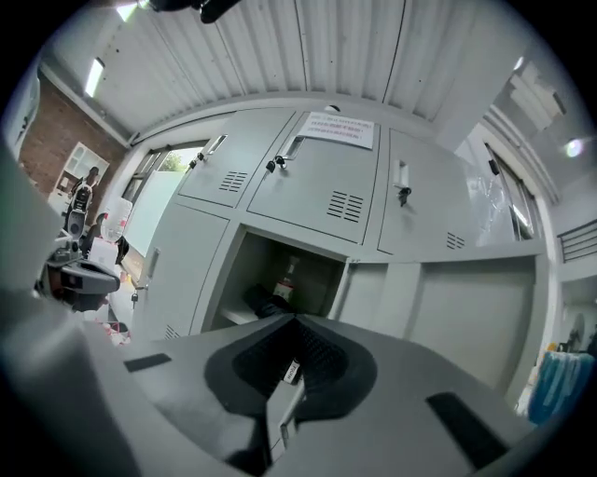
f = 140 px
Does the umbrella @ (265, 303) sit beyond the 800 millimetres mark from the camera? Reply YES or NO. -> NO
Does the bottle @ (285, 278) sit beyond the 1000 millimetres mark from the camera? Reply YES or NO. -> NO
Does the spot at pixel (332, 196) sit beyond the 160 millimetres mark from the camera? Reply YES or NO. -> YES
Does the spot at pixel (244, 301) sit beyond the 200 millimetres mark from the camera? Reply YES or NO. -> YES
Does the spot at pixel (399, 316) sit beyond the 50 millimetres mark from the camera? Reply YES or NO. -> YES
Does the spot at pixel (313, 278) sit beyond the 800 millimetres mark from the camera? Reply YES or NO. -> NO
